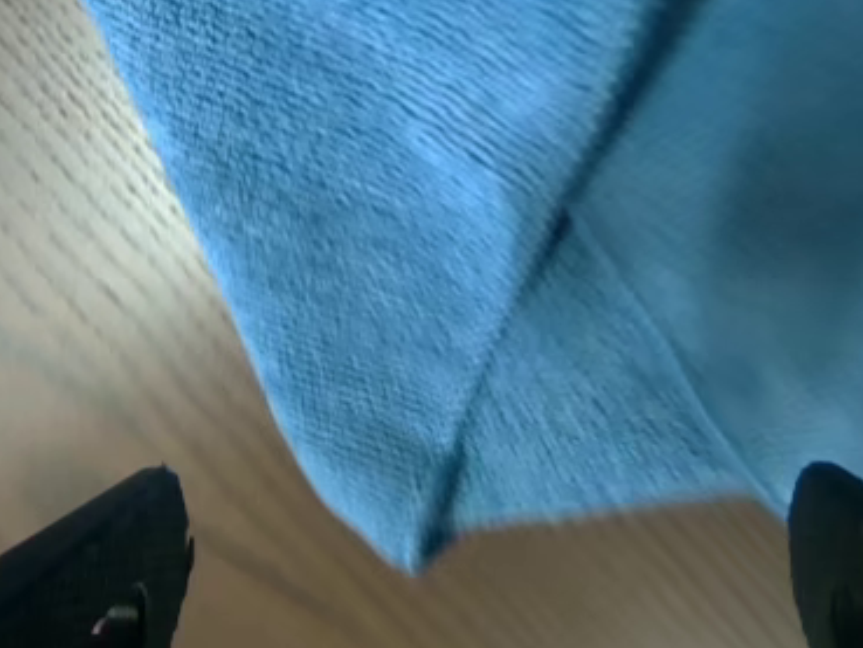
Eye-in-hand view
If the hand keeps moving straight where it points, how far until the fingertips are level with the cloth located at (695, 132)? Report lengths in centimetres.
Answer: 6.2 centimeters.
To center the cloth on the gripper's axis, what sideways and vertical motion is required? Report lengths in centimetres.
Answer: Right by 3.9 centimeters, up by 3.3 centimeters.
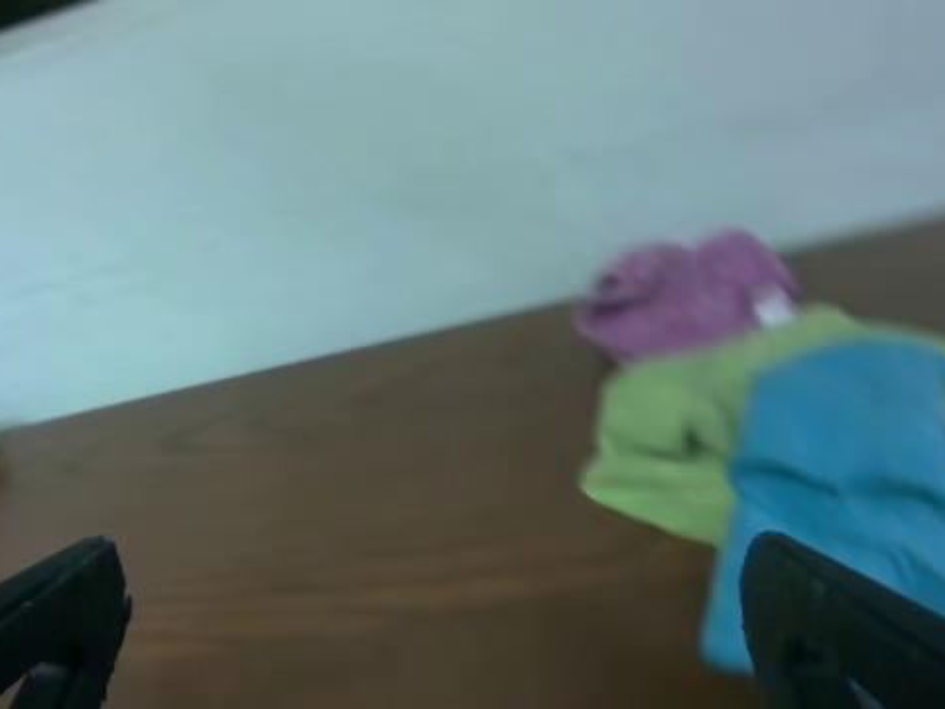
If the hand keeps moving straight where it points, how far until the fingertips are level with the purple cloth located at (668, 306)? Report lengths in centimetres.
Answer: 39.4 centimeters.
